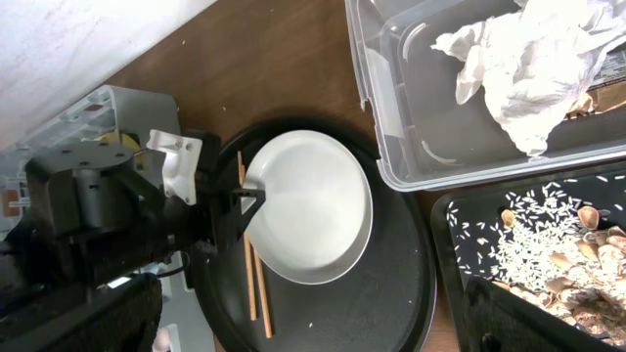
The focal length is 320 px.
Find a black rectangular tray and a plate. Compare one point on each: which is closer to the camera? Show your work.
Black rectangular tray: pixel (481, 203), depth ≈ 30.6 cm
Plate: pixel (309, 228), depth ≈ 40.0 cm
Compare the depths: 30.6 < 40.0
Answer: black rectangular tray
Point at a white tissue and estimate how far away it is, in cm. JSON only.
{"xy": [531, 52], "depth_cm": 25.6}
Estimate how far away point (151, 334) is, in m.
0.090
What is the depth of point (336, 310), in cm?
38.3
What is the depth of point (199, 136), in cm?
32.9
